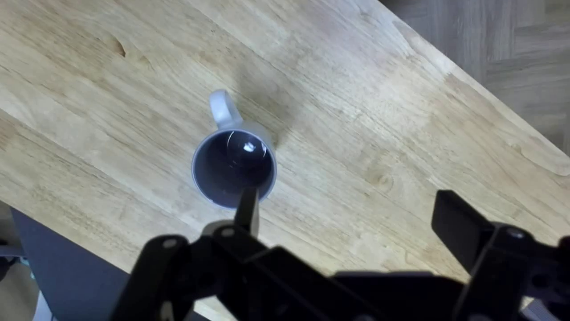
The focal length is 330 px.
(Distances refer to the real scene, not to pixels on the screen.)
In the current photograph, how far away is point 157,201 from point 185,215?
0.044 metres

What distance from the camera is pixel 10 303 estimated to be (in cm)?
126.0

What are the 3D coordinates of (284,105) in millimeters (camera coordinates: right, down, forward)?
(-3, -76, 435)

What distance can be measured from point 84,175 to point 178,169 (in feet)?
0.436

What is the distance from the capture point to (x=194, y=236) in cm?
48.5

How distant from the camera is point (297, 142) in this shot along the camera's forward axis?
0.447m

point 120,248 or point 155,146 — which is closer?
point 155,146

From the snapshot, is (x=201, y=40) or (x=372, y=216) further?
(x=372, y=216)

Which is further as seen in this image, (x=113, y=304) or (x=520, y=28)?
(x=520, y=28)

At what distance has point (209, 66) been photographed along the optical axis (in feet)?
1.383

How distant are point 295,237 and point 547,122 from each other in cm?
114.0

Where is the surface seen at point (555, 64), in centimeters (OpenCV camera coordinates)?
(89.5, -32.5, 109.1)

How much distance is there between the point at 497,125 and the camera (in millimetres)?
444

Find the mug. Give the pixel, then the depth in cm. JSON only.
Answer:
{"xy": [232, 165], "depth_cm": 43.5}

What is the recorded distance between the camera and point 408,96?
433mm

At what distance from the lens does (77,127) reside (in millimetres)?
441

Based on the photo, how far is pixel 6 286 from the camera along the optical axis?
4.069 ft

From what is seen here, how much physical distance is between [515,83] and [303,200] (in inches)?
40.60
